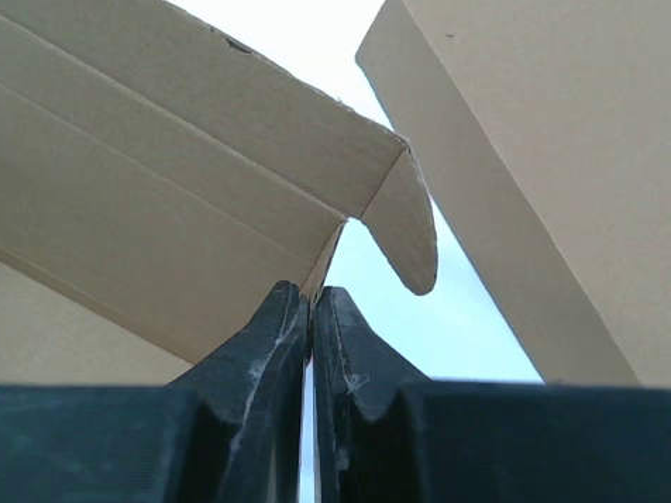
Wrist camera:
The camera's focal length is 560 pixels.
Prompt: how far away is the paper box seen at x=82, y=179 from point x=585, y=296
Response: 217 mm

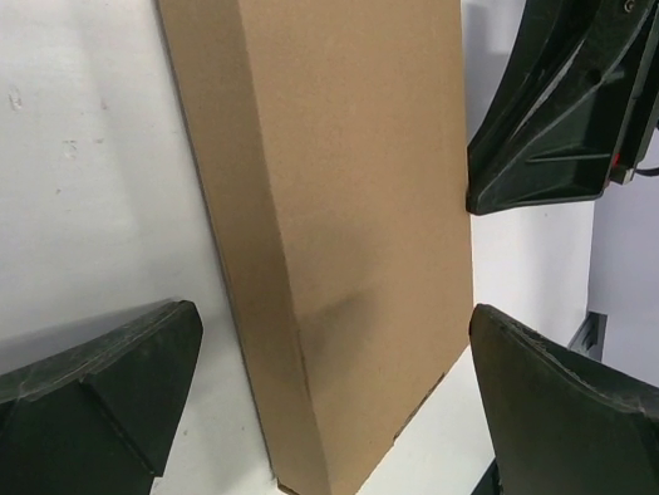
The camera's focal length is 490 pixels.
Prompt: how far away is point x=53, y=101 from the box seen at x=342, y=190
Response: 82 mm

